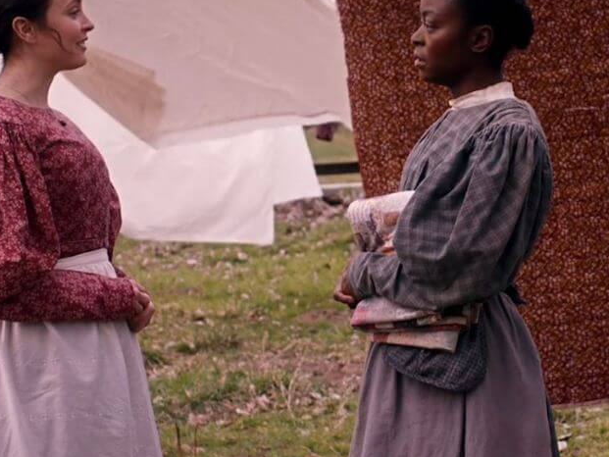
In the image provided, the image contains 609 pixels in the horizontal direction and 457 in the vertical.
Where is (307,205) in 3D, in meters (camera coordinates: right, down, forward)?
(0.03, -0.22, 13.93)

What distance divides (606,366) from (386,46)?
1.20 m

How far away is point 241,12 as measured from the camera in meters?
5.38

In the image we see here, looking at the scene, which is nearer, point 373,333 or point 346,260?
point 373,333

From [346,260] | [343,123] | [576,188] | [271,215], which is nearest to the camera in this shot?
[576,188]

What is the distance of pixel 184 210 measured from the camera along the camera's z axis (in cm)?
772

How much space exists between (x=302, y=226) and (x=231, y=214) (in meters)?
5.31

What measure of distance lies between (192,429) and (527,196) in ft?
12.1

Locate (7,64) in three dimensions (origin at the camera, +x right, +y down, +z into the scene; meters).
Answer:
(-0.64, -0.35, 3.07)

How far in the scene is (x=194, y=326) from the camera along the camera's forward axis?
8819 millimetres

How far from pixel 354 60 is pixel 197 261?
23.4 feet

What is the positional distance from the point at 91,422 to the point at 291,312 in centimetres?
622

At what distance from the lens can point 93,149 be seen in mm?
3074

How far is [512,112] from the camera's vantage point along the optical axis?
3.00 meters

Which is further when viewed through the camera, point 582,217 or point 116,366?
point 582,217

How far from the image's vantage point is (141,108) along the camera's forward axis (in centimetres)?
583

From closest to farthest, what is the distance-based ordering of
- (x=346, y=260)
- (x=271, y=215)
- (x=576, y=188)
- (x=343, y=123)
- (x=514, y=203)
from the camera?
(x=514, y=203), (x=576, y=188), (x=343, y=123), (x=271, y=215), (x=346, y=260)

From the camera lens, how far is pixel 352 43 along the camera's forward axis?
4.52 m

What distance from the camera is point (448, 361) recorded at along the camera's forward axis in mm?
3002

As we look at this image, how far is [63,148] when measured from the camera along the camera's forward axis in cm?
298

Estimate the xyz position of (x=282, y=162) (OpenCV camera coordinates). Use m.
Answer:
(-0.12, -0.36, 7.93)

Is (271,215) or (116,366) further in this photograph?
(271,215)

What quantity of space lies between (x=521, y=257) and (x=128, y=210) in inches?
187
